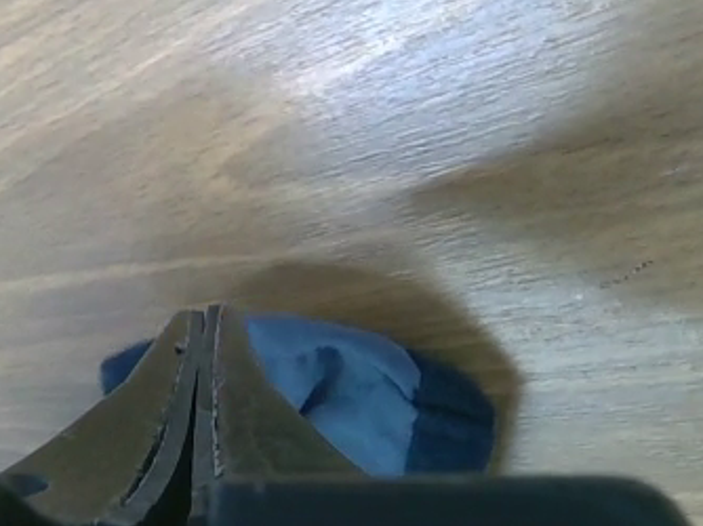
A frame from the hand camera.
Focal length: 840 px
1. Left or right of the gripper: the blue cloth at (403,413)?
Looks like right.
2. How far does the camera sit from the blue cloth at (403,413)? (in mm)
About 160 mm from the camera.
